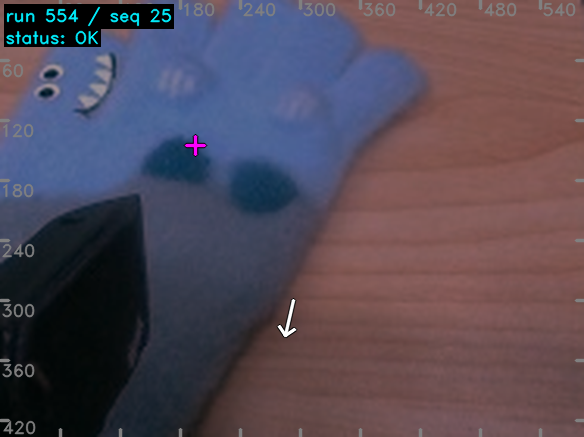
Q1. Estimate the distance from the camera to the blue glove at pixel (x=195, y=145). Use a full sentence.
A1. The blue glove at pixel (x=195, y=145) appears at a camera distance of 14.3cm.

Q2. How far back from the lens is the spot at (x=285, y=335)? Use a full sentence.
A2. From the lens, the spot at (x=285, y=335) is about 13.1cm away.

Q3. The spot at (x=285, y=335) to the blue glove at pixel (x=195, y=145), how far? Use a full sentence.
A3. distance from the spot at (x=285, y=335) to the blue glove at pixel (x=195, y=145) is roughly 4.4cm

